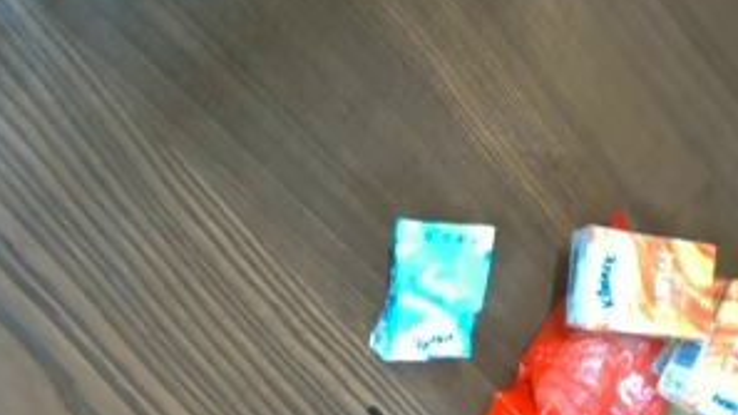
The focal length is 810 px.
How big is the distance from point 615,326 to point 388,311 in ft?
0.368

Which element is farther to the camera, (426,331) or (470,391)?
(470,391)

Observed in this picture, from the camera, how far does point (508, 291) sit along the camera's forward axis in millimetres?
443

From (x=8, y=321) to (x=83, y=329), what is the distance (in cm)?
3.2

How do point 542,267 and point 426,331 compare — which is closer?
point 426,331

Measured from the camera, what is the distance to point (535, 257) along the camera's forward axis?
44.6cm

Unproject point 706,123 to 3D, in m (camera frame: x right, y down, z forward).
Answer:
(0.202, -0.050, 0.471)

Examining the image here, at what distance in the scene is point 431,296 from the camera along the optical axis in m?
0.392

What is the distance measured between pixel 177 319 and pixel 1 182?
0.100m

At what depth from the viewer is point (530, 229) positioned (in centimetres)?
44.5

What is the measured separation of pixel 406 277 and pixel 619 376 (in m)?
0.134

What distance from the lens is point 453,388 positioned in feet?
1.435

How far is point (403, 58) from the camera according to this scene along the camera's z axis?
420 millimetres

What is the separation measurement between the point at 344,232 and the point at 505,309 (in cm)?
10.2

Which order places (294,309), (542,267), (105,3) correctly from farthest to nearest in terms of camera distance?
(542,267) → (294,309) → (105,3)

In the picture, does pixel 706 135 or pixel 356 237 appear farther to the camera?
pixel 706 135

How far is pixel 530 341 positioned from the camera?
44.8 cm

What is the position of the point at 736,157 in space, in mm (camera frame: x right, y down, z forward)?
(224, -30, 478)

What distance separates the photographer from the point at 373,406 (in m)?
0.426

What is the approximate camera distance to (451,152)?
43.0cm

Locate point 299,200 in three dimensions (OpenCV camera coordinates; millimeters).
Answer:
(-34, -3, 410)

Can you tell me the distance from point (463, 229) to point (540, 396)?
101mm

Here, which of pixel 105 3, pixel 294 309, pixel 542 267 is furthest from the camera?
pixel 542 267
